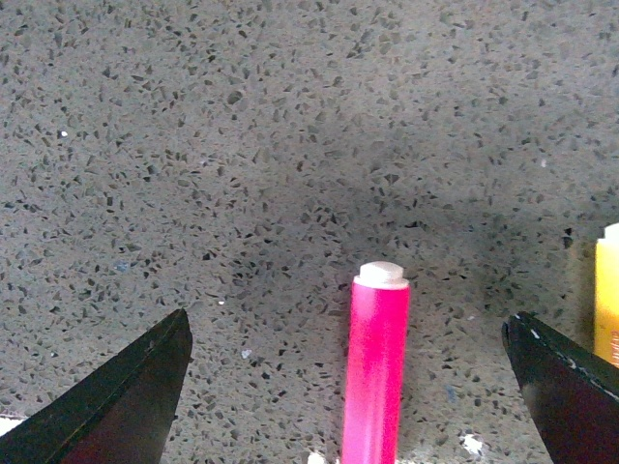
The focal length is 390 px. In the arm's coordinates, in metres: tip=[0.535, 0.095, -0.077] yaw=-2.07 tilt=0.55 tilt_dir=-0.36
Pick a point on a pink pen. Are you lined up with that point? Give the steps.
Pink pen: at (376, 367)
Where the gripper would land: (340, 314)
Error right in the image ≈ 0.010 m
Error up in the image ≈ -0.012 m
Image right, in the arm's axes = (cos(yaw), sin(yaw)) = (cos(-2.07), sin(-2.07)) = (-0.479, -0.878)
Image up, in the arm's axes = (-sin(yaw), cos(yaw)) = (0.878, -0.479)
Move = error right × image right + error up × image up = 0.010 × (-0.479, -0.878) + (-0.012) × (0.878, -0.479) = (-0.015, -0.003) m
Target = tip + move = (0.535, 0.095) + (-0.015, -0.003) = (0.520, 0.092) m
Length of the move = √((-0.015)² + (-0.003)²) = 0.015 m
Lined up (within 0.02 m)? 0.015 < 0.02, so yes
